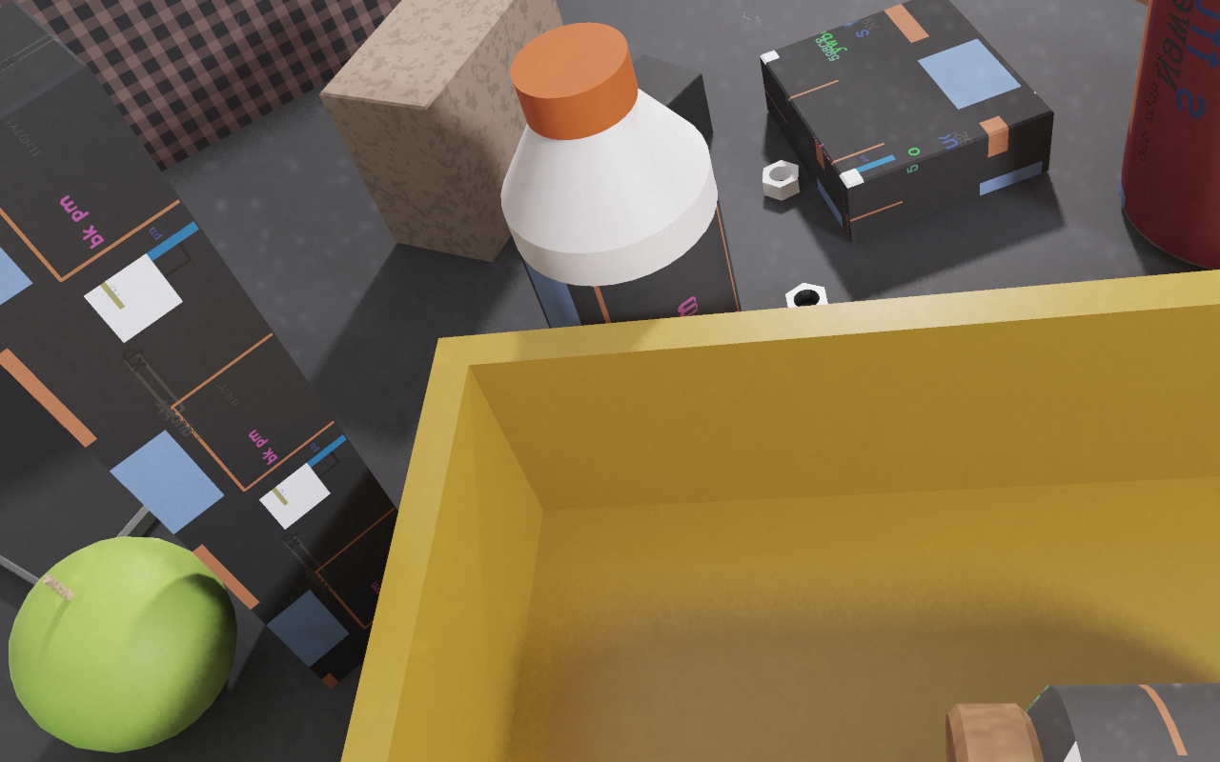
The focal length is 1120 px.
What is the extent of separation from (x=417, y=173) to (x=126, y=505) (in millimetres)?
152

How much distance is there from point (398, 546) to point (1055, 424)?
0.170 meters

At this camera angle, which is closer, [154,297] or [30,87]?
[30,87]

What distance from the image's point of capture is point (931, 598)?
0.301 m

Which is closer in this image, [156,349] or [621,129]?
[156,349]

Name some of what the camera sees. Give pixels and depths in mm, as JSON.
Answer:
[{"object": "bottle", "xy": [611, 190], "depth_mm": 285}]

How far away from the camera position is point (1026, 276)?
0.365 m

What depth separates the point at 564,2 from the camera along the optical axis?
1.730 feet

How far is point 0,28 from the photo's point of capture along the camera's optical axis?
21.0cm

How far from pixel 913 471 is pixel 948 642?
4.8 centimetres

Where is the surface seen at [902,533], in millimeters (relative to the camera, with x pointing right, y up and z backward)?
(82, -43, -315)

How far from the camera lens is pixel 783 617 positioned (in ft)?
1.008

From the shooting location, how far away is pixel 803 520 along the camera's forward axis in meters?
0.325

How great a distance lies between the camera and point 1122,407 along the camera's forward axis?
28.4cm

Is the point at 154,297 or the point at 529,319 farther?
the point at 529,319

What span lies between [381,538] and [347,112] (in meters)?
0.163

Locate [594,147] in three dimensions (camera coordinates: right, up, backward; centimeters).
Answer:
(-0.4, 5.9, -28.2)

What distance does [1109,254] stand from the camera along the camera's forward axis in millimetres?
363
